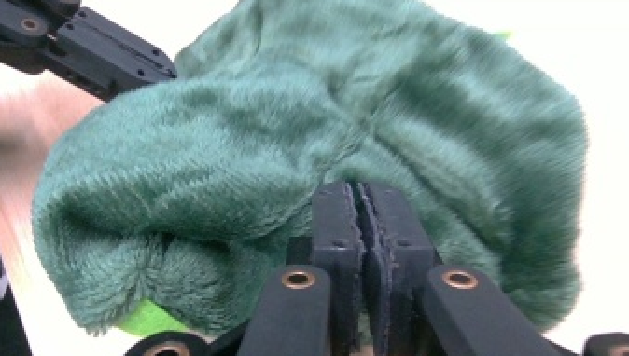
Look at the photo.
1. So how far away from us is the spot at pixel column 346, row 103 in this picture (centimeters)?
13.2
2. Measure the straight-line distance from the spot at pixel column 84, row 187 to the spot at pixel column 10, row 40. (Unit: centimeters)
9.2
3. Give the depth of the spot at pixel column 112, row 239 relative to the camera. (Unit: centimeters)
9.1
